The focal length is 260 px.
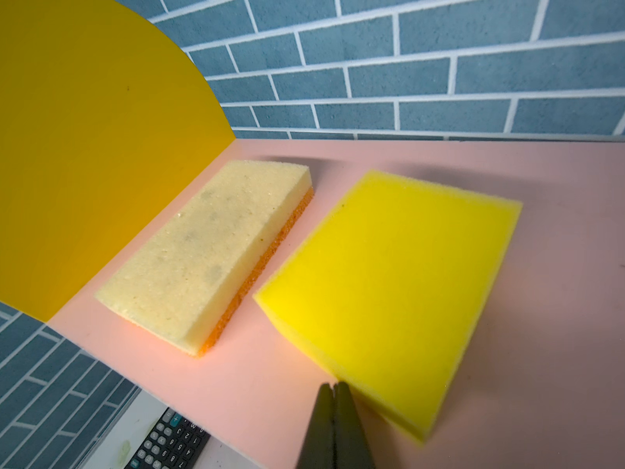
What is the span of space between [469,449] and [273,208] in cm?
12.9

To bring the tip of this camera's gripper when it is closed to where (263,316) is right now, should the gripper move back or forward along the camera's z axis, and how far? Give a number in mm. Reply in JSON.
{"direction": "forward", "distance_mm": 40}

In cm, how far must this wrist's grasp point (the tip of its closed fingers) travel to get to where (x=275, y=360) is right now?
3.2

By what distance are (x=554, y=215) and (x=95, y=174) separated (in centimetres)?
26.9

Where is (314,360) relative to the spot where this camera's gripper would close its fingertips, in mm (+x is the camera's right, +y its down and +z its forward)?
(-4, -4, 17)

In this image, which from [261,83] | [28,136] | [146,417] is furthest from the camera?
[146,417]

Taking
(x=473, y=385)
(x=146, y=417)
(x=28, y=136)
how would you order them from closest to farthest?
(x=473, y=385), (x=28, y=136), (x=146, y=417)

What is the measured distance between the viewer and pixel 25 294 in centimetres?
16.4

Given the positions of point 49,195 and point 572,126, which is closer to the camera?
point 49,195

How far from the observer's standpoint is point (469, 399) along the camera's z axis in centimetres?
8.6

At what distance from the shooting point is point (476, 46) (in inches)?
9.94

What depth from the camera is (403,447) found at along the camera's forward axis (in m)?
0.082

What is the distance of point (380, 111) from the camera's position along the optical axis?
0.346 meters

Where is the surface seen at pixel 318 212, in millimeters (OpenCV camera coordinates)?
(5, -13, 172)

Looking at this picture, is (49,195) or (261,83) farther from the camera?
(261,83)

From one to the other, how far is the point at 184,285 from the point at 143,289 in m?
0.023

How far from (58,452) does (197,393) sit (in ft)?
2.289

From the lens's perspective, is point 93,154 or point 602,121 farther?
point 602,121

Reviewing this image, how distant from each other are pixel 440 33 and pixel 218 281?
0.301 metres

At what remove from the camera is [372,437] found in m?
0.087

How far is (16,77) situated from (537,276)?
0.271 metres

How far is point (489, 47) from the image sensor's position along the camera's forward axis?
24.7 centimetres

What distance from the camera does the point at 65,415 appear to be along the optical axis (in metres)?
0.537

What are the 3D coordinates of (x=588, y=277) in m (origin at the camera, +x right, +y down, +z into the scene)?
(0.114, 0.016, 0.100)

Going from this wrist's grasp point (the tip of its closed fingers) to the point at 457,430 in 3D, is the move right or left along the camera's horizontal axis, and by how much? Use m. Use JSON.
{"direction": "right", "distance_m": 0.042}

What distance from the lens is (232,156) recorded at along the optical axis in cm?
25.7

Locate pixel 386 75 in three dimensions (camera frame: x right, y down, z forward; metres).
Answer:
(0.089, -0.175, 0.314)
